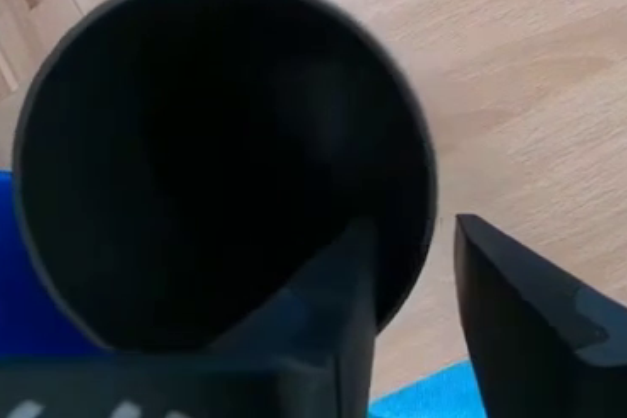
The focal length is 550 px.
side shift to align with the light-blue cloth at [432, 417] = Right by 0.028 metres
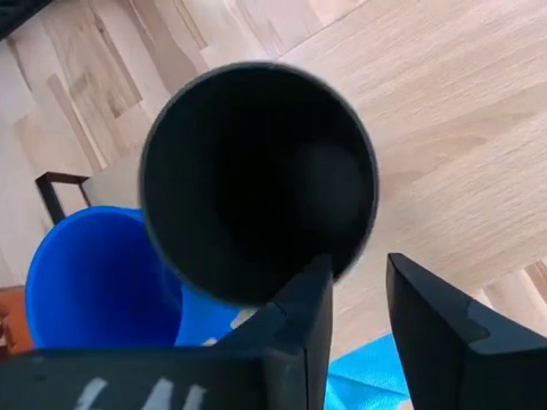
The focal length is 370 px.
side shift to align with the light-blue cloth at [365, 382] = Right by 0.024 metres
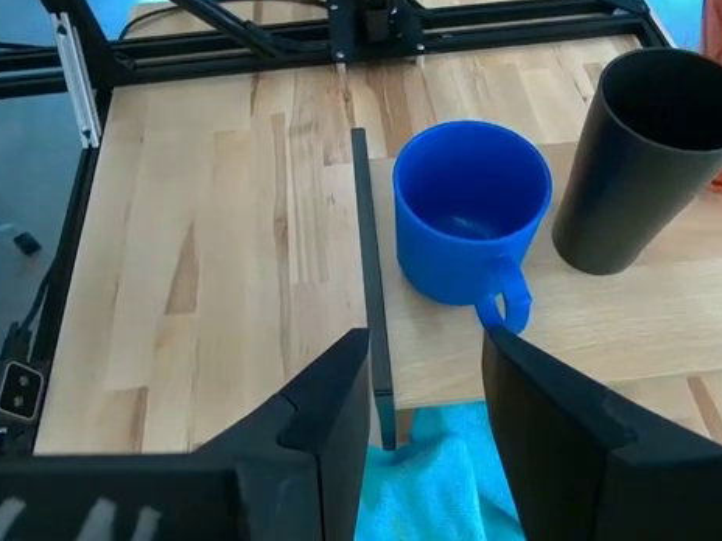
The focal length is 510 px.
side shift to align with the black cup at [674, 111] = Right by 0.152 metres
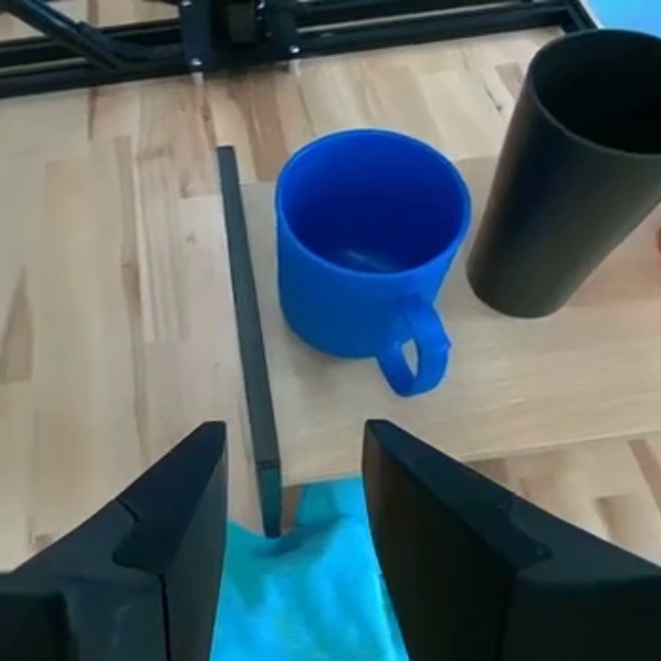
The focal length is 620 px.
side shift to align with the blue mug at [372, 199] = Right by 0.056 metres
